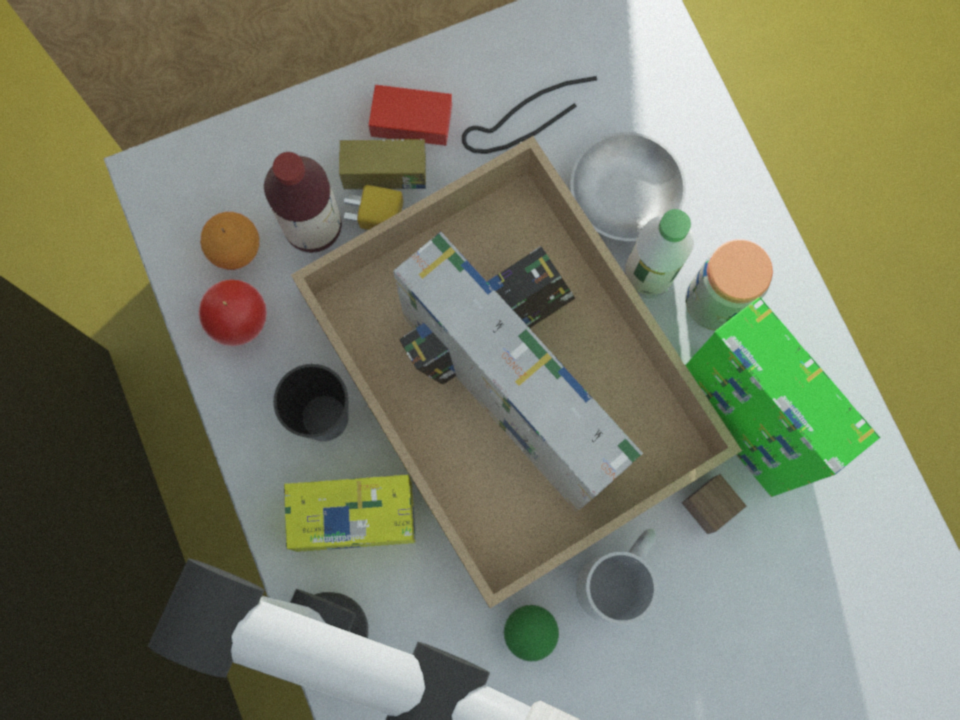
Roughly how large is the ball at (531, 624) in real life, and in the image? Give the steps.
Physical span ≈ 5.5 cm
Edge pixels: (531, 605), (531, 661)
Span in pixels = 661 - 605 = 56 px
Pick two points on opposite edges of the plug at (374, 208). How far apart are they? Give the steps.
Physical span ≈ 4.3 cm
Edge pixels: (363, 188), (382, 221)
Span in pixels = √((382 - 363)² + (221 - 188)²) = 38 px
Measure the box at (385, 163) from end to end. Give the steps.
Physical span ≈ 9.4 cm
Edge pixels: (339, 163), (425, 163)
Span in pixels = 425 - 339 = 86 px
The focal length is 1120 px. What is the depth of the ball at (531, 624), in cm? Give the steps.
Depth = focal length × physical span / span in pixels = 1120 × 5.5 / 56 = 110.0 cm
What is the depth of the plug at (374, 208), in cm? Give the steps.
Depth = focal length × physical span / span in pixels = 1120 × 4.3 / 38 = 126.7 cm
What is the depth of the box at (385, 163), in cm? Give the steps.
Depth = focal length × physical span / span in pixels = 1120 × 9.4 / 86 = 122.4 cm
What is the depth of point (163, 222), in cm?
126.3
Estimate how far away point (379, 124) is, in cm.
125.4
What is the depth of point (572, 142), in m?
1.287
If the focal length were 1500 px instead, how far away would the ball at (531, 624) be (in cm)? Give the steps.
Depth = focal length × physical span / span in pixels = 1500 × 5.5 / 56 = 147.3 cm
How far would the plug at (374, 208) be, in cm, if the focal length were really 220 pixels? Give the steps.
Depth = focal length × physical span / span in pixels = 220 × 4.3 / 38 = 24.9 cm
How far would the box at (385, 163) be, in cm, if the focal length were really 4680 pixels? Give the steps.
Depth = focal length × physical span / span in pixels = 4680 × 9.4 / 86 = 511.5 cm
